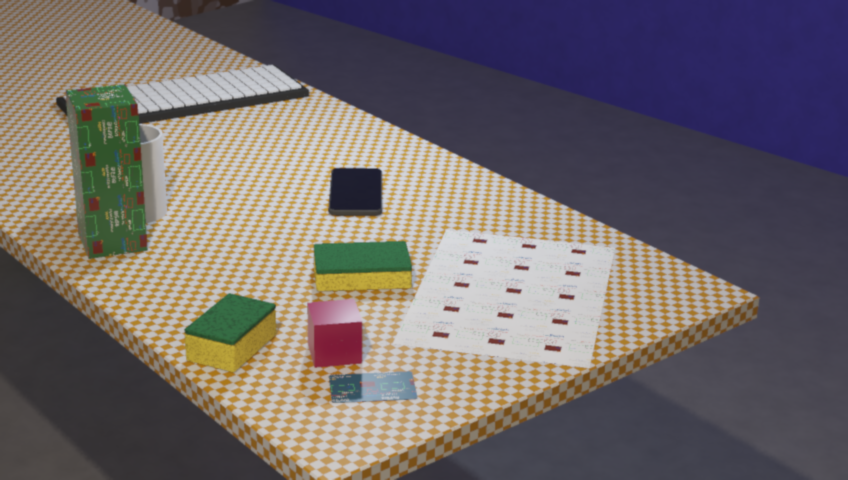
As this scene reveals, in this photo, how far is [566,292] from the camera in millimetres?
1660

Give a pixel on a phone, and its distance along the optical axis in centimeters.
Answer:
[355,192], 188.6 centimeters

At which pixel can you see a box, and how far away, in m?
(107, 170), 1.675 m

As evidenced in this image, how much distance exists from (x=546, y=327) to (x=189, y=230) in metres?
0.484

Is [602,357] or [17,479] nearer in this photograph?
[602,357]

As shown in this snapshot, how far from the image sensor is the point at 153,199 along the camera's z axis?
1800 mm

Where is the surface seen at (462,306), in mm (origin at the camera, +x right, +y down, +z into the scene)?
(43, 75, 1623)

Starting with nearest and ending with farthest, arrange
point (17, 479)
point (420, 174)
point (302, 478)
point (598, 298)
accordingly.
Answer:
point (302, 478) < point (598, 298) < point (420, 174) < point (17, 479)

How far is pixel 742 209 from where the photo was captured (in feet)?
11.803

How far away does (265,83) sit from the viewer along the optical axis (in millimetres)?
2238

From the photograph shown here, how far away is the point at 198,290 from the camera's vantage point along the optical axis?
1.646 meters

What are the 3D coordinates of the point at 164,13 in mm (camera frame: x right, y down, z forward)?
(-879, -767, 4901)

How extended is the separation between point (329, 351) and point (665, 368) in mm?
1515

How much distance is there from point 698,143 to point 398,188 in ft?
7.319

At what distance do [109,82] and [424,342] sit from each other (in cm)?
95.2

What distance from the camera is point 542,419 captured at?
106.45 inches

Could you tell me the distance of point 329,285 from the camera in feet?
5.398

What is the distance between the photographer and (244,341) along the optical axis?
148.8 centimetres

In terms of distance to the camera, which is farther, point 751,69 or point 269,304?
point 751,69
